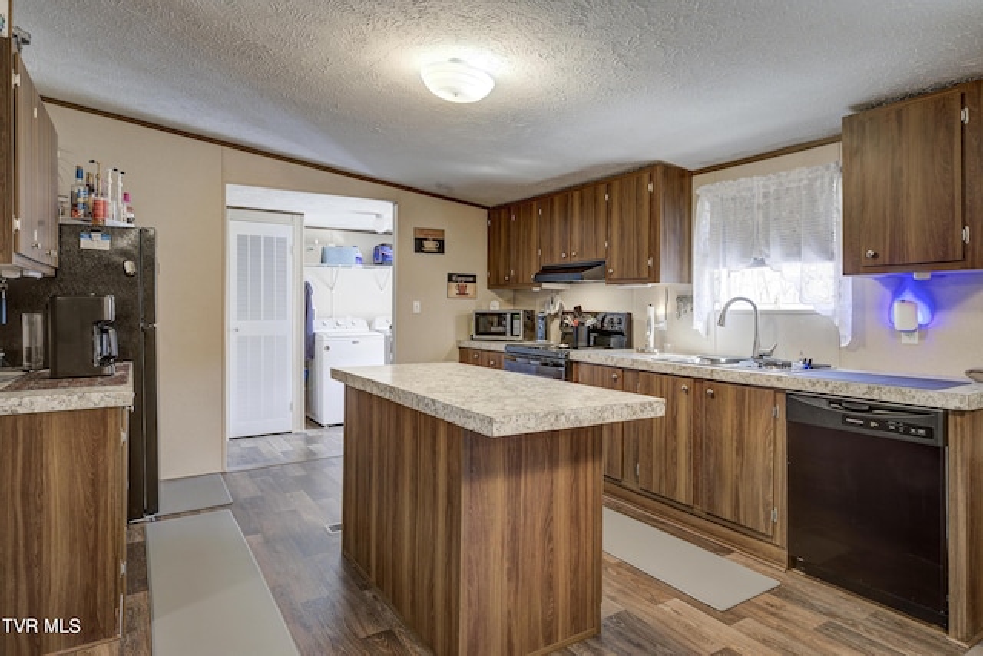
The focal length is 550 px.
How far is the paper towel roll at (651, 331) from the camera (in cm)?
412.7
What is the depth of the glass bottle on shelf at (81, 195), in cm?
307.2
